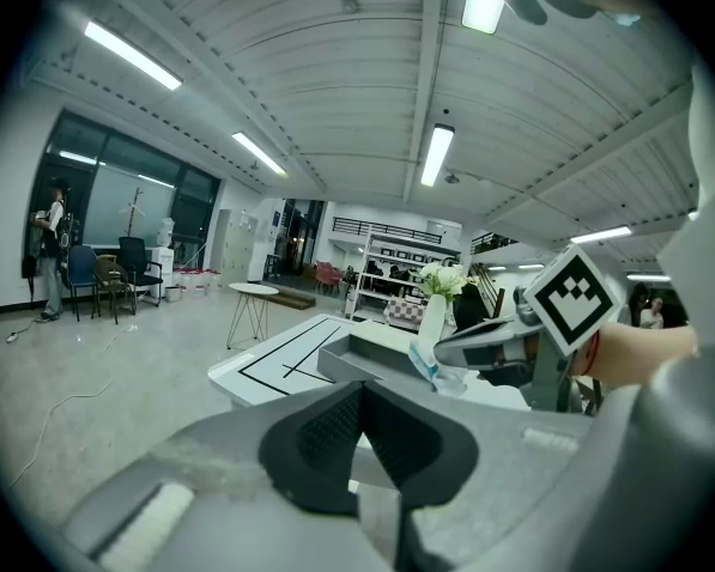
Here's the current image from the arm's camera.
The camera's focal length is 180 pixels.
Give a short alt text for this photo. Wrist-camera view of a gripper in a large white room
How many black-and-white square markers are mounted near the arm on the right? One marker
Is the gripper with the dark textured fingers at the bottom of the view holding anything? No, there is nothing between its dark fingers.
Estimate how far the point at 201,345 lies from the box at 359,358 in the physical scene. Answer in a sentence. The distance separating the box at 359,358 and the point at 201,345 is roughly 1.92m.
For this image, determine the depth of the box at 359,358. Tell me briefly. Measured from the camera, the box at 359,358 is 0.43m away.
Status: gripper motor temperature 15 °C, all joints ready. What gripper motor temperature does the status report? 15 °C
How far into the scene is the point at 459,145, counting from the camera? Answer in a sentence. The range from the camera to the point at 459,145 is 1.69m.
Guess how far the point at 443,207 is from the lens. Answer in a sentence. The range from the camera to the point at 443,207 is 3.40m.
